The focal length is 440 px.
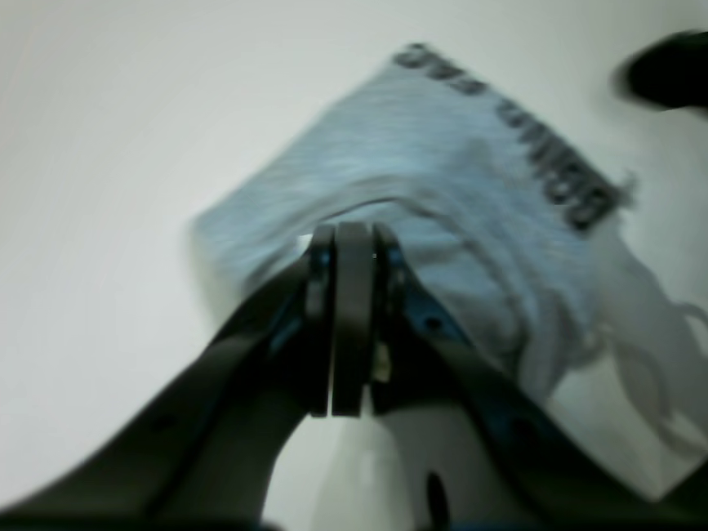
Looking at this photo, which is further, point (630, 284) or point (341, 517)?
point (630, 284)

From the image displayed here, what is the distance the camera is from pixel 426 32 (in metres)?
0.33

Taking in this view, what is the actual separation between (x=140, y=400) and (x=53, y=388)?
38 mm

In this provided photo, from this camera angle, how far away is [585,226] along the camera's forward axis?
1.053 feet

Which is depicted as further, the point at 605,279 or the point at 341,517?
the point at 605,279

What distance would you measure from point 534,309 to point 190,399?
25.5 centimetres

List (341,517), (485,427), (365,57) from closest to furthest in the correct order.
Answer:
(485,427) → (341,517) → (365,57)

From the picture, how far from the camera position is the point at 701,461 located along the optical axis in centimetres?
29.7

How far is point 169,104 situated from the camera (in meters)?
0.26

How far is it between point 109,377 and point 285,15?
0.25 metres

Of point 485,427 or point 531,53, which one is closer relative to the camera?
point 485,427

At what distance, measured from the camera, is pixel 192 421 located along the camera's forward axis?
0.06 m

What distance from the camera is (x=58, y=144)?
9.27 inches

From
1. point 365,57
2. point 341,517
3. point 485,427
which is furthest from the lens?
point 365,57

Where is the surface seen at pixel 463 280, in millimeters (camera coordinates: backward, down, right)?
(-274, 10, 67)

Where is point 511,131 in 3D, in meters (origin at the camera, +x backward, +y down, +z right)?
(-0.322, -0.096, 0.113)

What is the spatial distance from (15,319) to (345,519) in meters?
0.18

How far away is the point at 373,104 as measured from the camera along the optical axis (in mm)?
297

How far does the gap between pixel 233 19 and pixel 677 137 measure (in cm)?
36.9

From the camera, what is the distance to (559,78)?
14.06 inches

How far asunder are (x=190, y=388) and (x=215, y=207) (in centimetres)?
19.5

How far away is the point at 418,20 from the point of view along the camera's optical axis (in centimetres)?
33.2

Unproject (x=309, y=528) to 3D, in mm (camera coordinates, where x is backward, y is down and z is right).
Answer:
(-213, 129, -22)
